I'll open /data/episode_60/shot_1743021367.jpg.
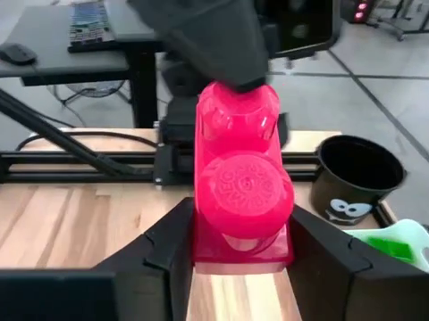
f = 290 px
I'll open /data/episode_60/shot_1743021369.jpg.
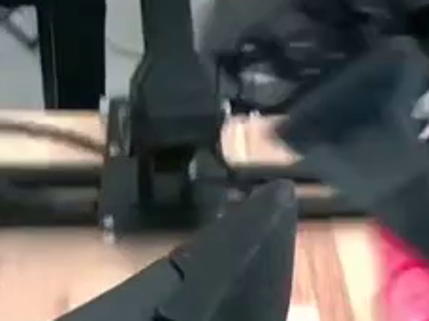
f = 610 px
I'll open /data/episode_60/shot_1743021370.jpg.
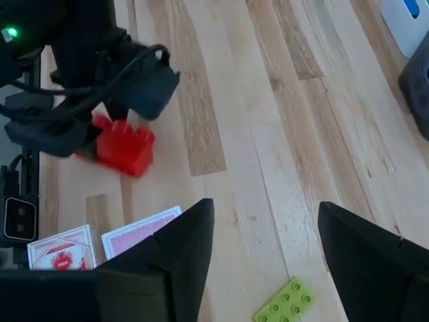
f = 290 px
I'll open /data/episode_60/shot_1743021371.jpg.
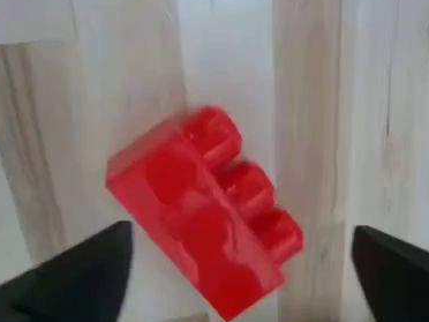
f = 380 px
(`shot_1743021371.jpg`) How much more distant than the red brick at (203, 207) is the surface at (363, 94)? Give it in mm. Around 42 mm
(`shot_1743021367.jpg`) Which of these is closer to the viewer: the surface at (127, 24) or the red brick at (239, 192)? The red brick at (239, 192)
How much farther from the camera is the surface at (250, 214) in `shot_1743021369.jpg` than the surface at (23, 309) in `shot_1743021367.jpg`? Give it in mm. 57 mm
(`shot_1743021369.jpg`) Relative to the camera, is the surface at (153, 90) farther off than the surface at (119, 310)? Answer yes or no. Yes
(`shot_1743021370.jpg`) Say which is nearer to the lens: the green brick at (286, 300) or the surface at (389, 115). The green brick at (286, 300)
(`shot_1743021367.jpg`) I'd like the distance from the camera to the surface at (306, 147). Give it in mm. Around 702 mm
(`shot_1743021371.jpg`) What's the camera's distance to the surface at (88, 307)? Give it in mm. Around 76 mm
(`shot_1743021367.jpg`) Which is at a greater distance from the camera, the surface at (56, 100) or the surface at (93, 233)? The surface at (56, 100)
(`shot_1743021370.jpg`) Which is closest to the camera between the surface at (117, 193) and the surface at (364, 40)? The surface at (117, 193)
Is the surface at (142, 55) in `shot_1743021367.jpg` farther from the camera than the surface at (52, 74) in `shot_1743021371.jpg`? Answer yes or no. Yes
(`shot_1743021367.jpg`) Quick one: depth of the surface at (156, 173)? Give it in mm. Around 572 mm
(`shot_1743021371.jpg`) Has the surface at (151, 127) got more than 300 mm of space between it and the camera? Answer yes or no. No
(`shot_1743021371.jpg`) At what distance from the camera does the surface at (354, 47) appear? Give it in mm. Around 190 mm
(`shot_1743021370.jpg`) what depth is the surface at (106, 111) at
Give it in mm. Around 394 mm
